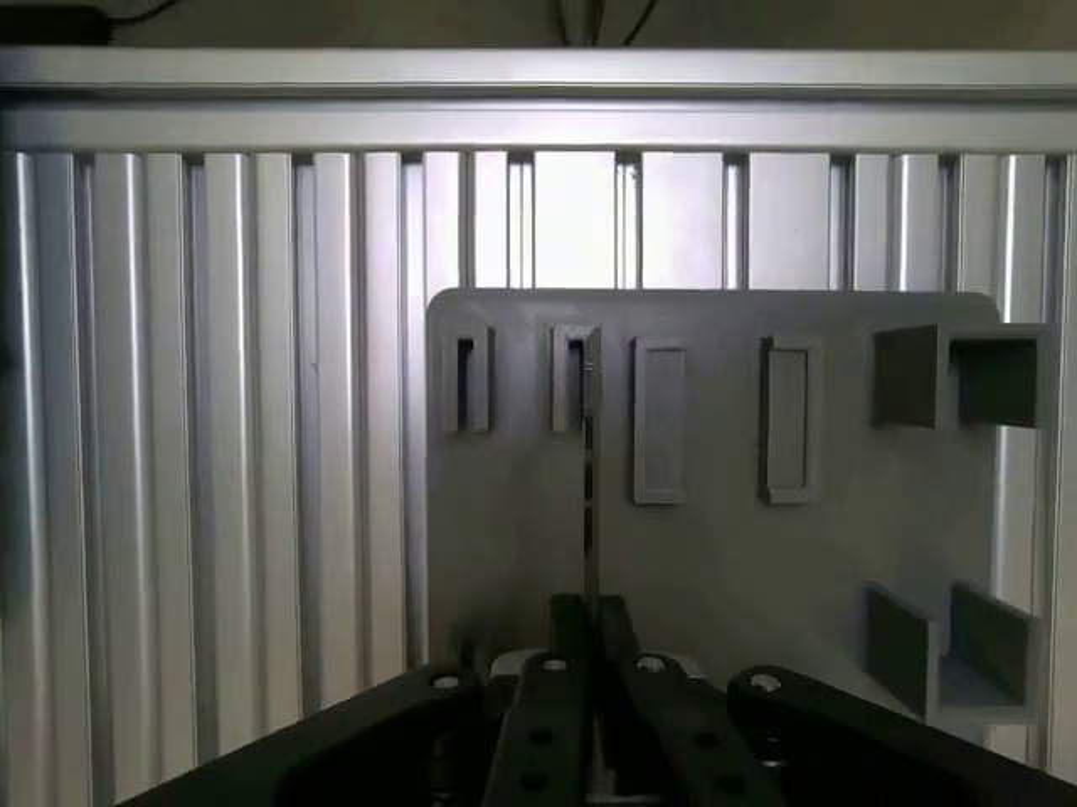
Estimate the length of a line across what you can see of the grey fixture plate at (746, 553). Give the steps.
Real size ≈ 21.0 cm
Edge pixels: (430, 492), (992, 501)
Size in the image = √((992 - 430)² + (501 - 492)²) = 562 px
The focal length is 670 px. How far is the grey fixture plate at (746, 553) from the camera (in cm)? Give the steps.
Depth = focal length × real size / size in the image = 670 × 21.0 / 562 = 25.0 cm
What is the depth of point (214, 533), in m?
0.247
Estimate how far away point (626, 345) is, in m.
0.240
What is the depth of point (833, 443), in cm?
24.2
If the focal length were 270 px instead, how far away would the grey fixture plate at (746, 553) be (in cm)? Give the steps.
Depth = focal length × real size / size in the image = 270 × 21.0 / 562 = 10.1 cm
